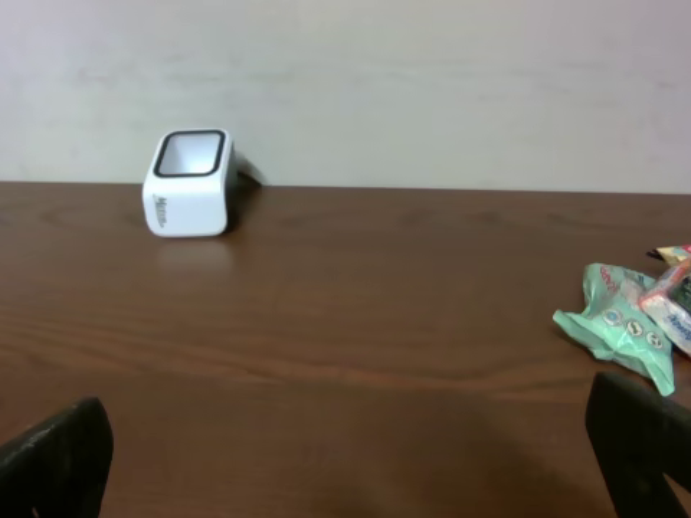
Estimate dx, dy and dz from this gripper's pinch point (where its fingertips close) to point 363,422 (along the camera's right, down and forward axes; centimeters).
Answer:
(1.4, 7.0, 20.5)

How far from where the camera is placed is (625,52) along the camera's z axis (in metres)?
0.499

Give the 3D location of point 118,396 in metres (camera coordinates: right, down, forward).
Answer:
(-0.158, 0.096, 0.320)

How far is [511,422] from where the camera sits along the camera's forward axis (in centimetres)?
29.9

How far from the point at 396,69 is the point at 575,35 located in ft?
0.623

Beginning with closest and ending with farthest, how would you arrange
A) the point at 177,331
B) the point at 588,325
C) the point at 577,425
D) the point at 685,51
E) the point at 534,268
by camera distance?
the point at 577,425 → the point at 588,325 → the point at 177,331 → the point at 534,268 → the point at 685,51

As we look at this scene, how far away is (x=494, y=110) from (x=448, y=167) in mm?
86

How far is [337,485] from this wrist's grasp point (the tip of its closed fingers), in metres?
0.193

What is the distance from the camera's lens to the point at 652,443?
0.248 ft

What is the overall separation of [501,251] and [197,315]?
0.989ft

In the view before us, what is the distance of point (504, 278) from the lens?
43.7 cm

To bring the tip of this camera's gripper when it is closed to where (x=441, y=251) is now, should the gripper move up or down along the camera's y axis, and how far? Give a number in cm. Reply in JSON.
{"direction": "up", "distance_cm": 4.3}

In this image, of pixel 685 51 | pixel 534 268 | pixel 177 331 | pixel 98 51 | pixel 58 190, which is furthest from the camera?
pixel 58 190

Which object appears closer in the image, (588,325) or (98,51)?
(588,325)

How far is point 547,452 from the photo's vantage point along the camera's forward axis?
280 mm

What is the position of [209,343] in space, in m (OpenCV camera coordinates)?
(-0.107, 0.066, 0.366)

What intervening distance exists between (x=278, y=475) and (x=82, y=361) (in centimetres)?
18.5

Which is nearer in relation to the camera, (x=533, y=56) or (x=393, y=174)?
(x=533, y=56)

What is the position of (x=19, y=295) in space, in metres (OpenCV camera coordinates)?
(-0.301, 0.034, 0.422)

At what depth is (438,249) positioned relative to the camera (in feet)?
1.584

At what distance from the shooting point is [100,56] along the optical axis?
0.565 metres

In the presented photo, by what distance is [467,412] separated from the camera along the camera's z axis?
0.306m

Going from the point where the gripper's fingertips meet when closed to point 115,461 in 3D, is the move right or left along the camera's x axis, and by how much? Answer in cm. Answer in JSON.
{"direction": "left", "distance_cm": 13.6}

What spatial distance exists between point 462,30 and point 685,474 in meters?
0.522

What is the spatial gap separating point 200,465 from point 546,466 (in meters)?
0.202

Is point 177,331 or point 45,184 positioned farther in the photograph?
point 45,184

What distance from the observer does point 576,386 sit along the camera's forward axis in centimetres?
32.4
